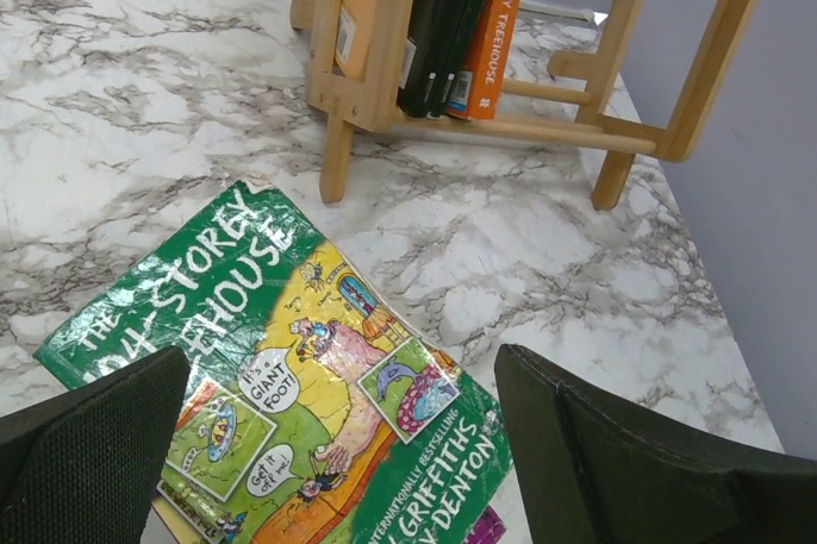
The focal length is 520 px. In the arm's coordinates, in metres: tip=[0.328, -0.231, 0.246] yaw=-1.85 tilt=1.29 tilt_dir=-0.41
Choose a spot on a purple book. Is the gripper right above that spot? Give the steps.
Purple book: at (488, 529)
Where the gripper would land: (258, 409)
Offset right in the image ≈ 0.127 m
Offset up in the image ≈ -0.053 m
Image right, in the arm's axes = (cos(yaw), sin(yaw)) = (cos(-1.85), sin(-1.85)) = (-0.276, -0.961)
Image up, in the arm's axes = (-sin(yaw), cos(yaw)) = (0.961, -0.276)
Move = offset right · image right + offset up · image up = 0.127 · (-0.276, -0.961) + (-0.053) · (0.961, -0.276) = (-0.086, -0.107) m
Goal = tip + move = (0.328, -0.231) + (-0.086, -0.107) = (0.242, -0.338) m
Distance to move = √((-0.086)² + (-0.107)²) = 0.137 m
Lined up (within 0.02 m)? 0.137 ≥ 0.02, so no
